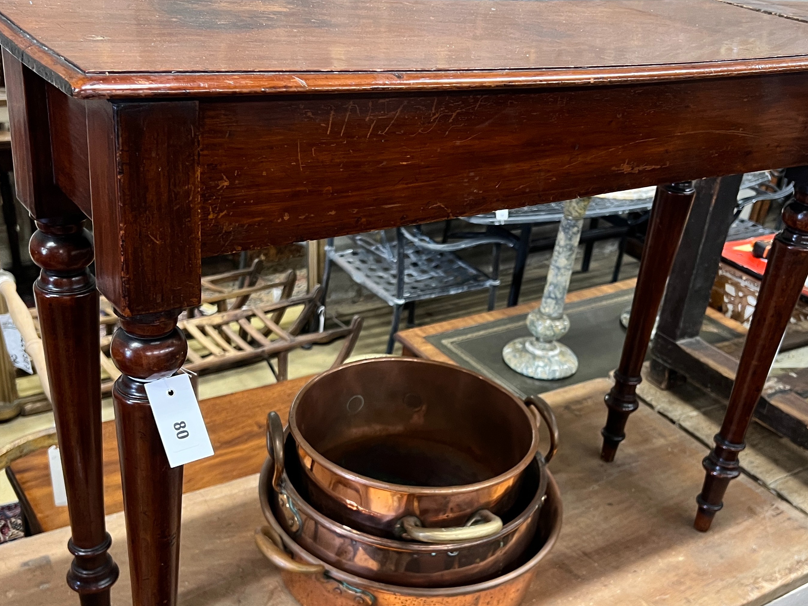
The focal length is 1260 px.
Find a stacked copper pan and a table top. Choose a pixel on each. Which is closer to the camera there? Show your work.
Stacked copper pan: pixel (408, 501), depth ≈ 150.1 cm
Table top: pixel (386, 39), depth ≈ 130.2 cm
Depths: 130.2 < 150.1
Answer: table top
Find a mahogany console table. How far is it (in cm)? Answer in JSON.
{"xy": [360, 165], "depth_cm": 121.0}
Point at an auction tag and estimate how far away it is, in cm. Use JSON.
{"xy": [179, 419], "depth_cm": 121.2}
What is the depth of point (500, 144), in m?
1.277
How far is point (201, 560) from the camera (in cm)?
172.8
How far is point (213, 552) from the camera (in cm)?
174.6
